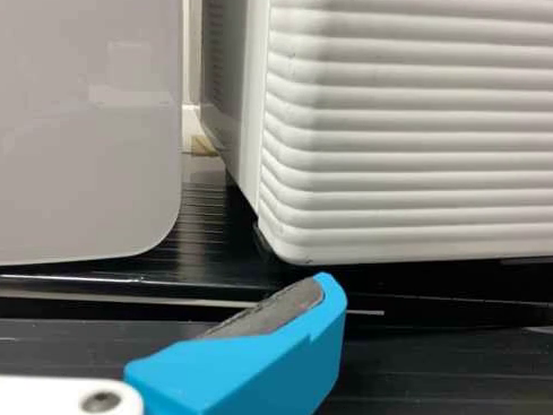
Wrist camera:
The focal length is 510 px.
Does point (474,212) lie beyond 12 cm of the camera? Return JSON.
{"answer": true}
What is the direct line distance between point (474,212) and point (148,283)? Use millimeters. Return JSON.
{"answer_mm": 173}
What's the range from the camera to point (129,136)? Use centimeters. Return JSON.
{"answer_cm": 25.6}
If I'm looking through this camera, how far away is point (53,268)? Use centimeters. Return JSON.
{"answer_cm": 27.8}
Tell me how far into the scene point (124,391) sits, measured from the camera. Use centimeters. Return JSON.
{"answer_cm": 7.6}
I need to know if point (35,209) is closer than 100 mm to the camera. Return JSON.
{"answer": false}
